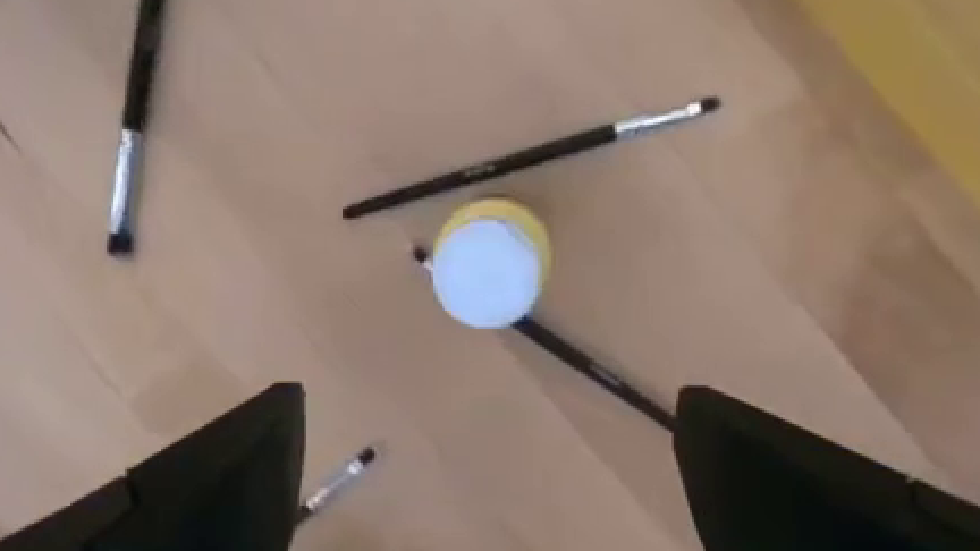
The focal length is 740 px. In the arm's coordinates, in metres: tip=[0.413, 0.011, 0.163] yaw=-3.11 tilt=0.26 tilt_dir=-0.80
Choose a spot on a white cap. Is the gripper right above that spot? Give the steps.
White cap: at (486, 255)
Where the gripper would land: (526, 316)
Gap right in the picture ~ -0.010 m
Gap up in the picture ~ 0.015 m
Picture right, in the arm's axes = (cos(yaw), sin(yaw)) = (cos(-3.11), sin(-3.11)) = (-1.000, -0.032)
Picture up, in the arm's axes = (-sin(yaw), cos(yaw)) = (0.032, -1.000)
Move = gap right * picture right + gap up * picture up = -0.010 * (-1.000, -0.032) + 0.015 * (0.032, -1.000) = (0.010, -0.015) m
New position = tip + move = (0.413, 0.011) + (0.010, -0.015) = (0.423, -0.004) m
Distance to move = sqrt(0.010**2 + (-0.015)**2) = 0.018 m
Lined up (within 0.02 m)? 0.018 < 0.02, so yes
